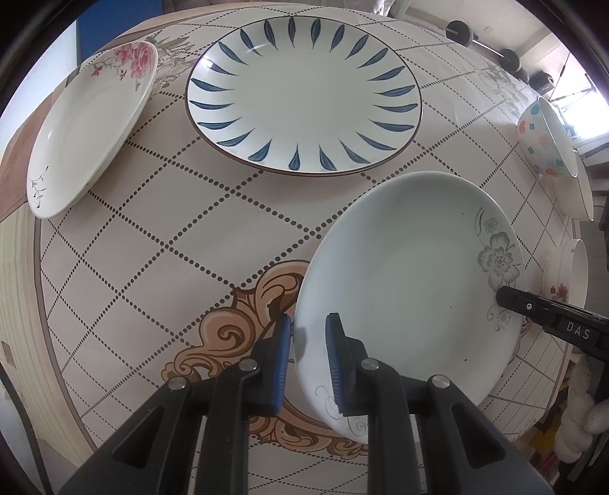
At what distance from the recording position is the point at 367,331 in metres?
0.14

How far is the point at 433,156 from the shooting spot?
16.7 cm

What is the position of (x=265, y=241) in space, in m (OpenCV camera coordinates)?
(-0.027, -0.012, 0.155)

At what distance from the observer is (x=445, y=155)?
168mm

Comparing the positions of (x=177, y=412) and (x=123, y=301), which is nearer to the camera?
(x=177, y=412)

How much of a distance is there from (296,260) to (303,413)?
12.2 cm

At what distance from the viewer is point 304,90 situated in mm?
157

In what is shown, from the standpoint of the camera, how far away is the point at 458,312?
0.498 feet

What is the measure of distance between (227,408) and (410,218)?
0.14 m

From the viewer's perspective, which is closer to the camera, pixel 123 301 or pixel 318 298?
pixel 318 298

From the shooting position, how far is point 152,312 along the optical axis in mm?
147

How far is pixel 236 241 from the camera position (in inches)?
6.04

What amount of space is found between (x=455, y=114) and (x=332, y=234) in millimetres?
205

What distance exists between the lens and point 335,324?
9.9 cm

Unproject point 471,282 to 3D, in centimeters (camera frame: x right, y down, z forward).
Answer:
(13.3, 1.9, 15.3)

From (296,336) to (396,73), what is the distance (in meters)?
0.22

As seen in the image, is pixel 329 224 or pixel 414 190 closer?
pixel 414 190
